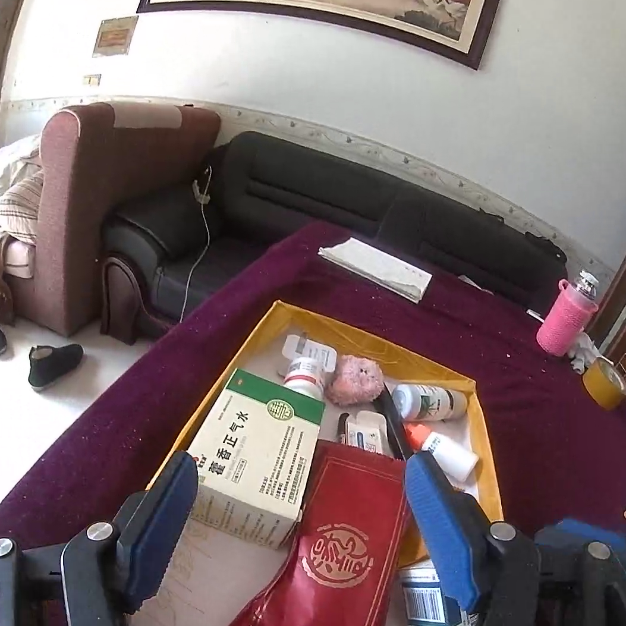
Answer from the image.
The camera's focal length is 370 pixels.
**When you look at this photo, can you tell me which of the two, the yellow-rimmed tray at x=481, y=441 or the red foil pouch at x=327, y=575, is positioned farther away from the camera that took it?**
That would be the yellow-rimmed tray.

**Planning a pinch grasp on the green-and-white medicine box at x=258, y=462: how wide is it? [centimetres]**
Close to 6.8 centimetres.

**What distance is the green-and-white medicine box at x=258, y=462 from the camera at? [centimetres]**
Roughly 19.7 centimetres from the viewpoint.

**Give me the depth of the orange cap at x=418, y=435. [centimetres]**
Close to 29.5 centimetres.

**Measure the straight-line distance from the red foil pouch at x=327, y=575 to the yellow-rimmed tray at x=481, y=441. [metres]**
Best guess: 0.193 metres.

